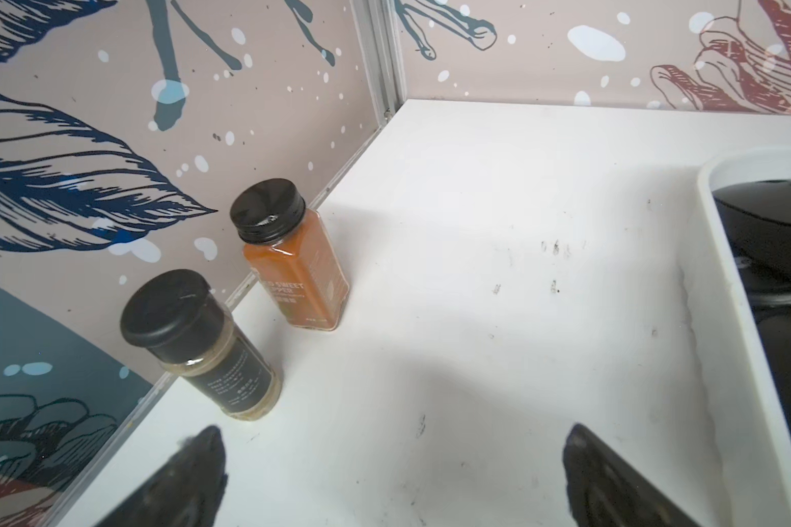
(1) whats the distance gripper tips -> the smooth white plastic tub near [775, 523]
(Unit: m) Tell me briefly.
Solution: My estimate: 0.138 m.
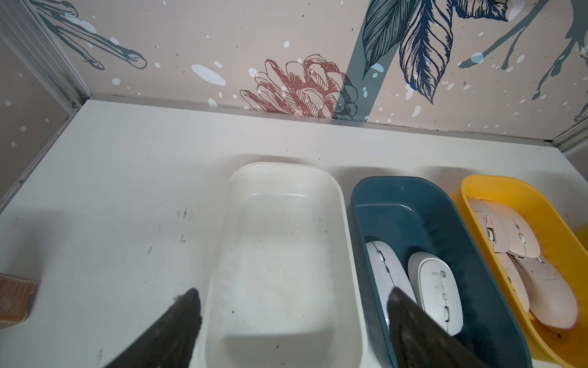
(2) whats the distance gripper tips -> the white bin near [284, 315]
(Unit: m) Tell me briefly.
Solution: My estimate: 0.200 m.
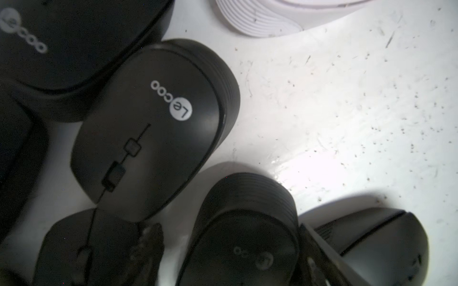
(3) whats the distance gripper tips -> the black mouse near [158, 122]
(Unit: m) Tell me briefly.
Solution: My estimate: 0.070 m.
